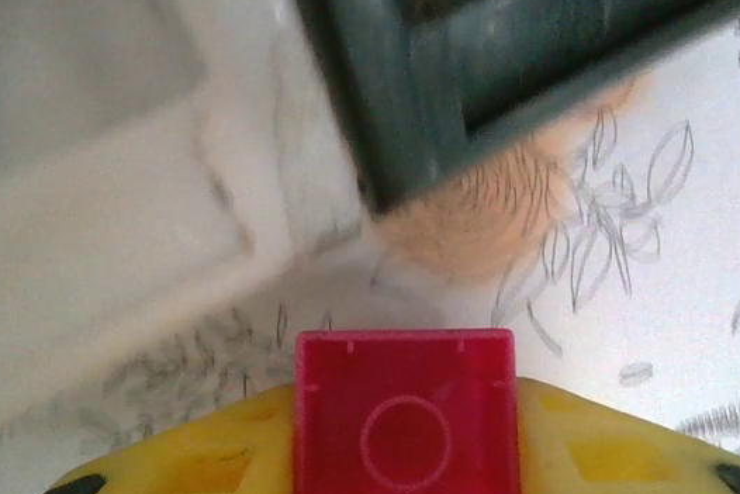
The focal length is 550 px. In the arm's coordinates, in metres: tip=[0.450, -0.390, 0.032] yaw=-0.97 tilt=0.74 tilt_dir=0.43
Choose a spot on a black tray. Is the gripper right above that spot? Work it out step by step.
Black tray: pixel (407, 55)
Spot straight below the gripper: (407, 411)
Error right in the image ≈ -0.006 m
Error up in the image ≈ 0.044 m
Image right, in the arm's axes = (cos(yaw), sin(yaw)) = (cos(-0.97), sin(-0.97)) = (0.565, -0.825)
Image up, in the arm's axes = (-sin(yaw), cos(yaw)) = (0.825, 0.565)
Move = error right × image right + error up × image up = -0.006 × (0.565, -0.825) + 0.044 × (0.825, 0.565) = (0.033, 0.030) m
Goal = tip + move = (0.450, -0.390) + (0.033, 0.030) = (0.483, -0.360) m
Distance to move = √(0.033² + 0.030²) = 0.045 m
Lined up (within 0.02 m)? 0.045 ≥ 0.02, so no
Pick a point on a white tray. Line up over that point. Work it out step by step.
White tray: pixel (154, 252)
Spot straight below the gripper: (407, 411)
Error right in the image ≈ -0.046 m
Error up in the image ≈ 0.028 m
Image right, in the arm's axes = (cos(yaw), sin(yaw)) = (cos(-0.97), sin(-0.97)) = (0.565, -0.825)
Image up, in the arm's axes = (-sin(yaw), cos(yaw)) = (0.825, 0.565)
Move = error right × image right + error up × image up = -0.046 × (0.565, -0.825) + 0.028 × (0.825, 0.565) = (-0.003, 0.054) m
Goal = tip + move = (0.450, -0.390) + (-0.003, 0.054) = (0.447, -0.336) m
Distance to move = √((-0.003)² + 0.054²) = 0.054 m
Lined up before the move (within 0.02 m)? 0.054 ≥ 0.02, so no
